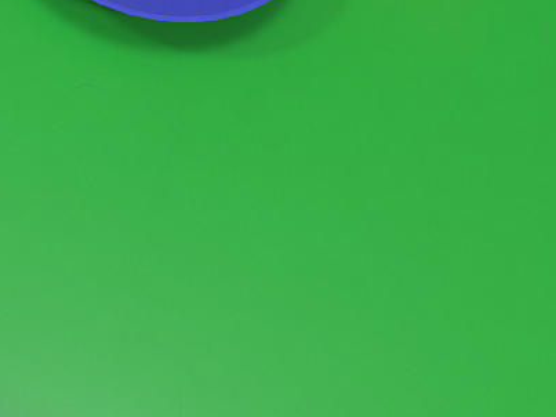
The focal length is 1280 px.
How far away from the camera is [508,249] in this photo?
0.581 meters

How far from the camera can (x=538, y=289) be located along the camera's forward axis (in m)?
0.574

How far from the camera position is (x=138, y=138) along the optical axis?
0.557 m

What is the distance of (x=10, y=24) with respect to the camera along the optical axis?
0.569 m

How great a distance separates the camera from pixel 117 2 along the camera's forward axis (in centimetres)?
56.5

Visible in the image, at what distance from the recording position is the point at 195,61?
586 millimetres
